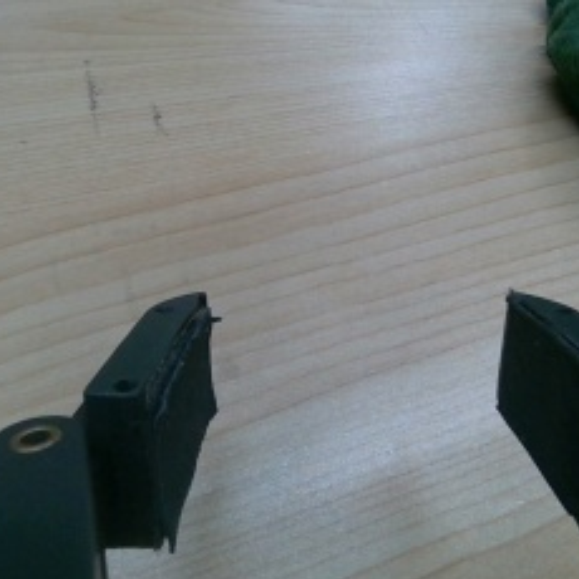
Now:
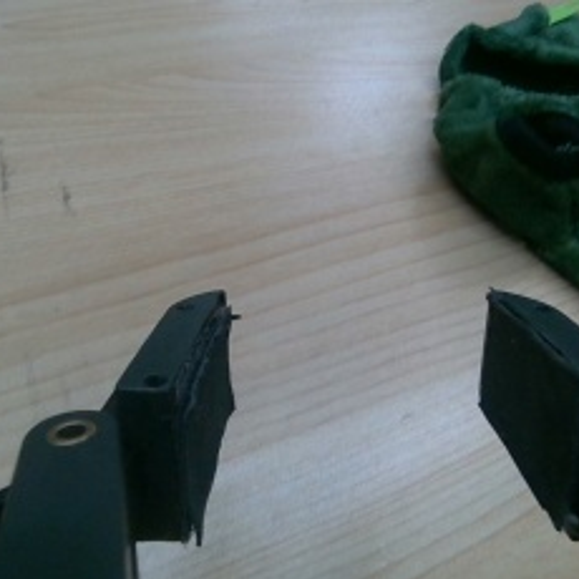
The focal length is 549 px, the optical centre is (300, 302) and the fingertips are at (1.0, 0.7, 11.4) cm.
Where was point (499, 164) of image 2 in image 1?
out of view
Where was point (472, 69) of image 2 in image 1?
out of view
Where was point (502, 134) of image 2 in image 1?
out of view
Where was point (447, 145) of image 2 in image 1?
[568, 65]
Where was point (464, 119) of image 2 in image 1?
out of view
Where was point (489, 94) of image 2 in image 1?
out of view
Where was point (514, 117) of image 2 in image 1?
out of view
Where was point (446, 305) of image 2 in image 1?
[570, 236]
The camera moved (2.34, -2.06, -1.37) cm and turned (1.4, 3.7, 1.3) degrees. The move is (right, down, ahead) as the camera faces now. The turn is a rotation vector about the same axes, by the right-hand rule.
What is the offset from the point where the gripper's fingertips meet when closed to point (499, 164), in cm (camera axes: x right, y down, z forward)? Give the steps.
Match in image 1: out of view, so can't triangulate
Depth ≈ 19.6 cm
Right of the camera = (x - centre x) · depth / focal length = (499 - 300) · 19.6 / 549 = 7.1 cm
Down from the camera = (y - centre y) · depth / focal length = (164 - 302) · 19.6 / 549 = -4.9 cm
From the fingertips = (right, down, depth) - fingertips = (7.1, -4.9, 19.6) - (1.0, 0.7, 11.4) = (6.1, -5.6, 8.2) cm
Is that point where the fingertips would close? no
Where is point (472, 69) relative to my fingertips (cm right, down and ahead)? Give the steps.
Match in image 1: out of view, so can't triangulate
Depth ≈ 26.4 cm
Right of the camera = (x - centre x) · depth / focal length = (472 - 300) · 26.4 / 549 = 8.3 cm
Down from the camera = (y - centre y) · depth / focal length = (69 - 302) · 26.4 / 549 = -11.2 cm
From the fingertips = (right, down, depth) - fingertips = (8.3, -11.2, 26.4) - (1.0, 0.7, 11.4) = (7.3, -11.9, 15.0) cm
Is that point where the fingertips would close? no
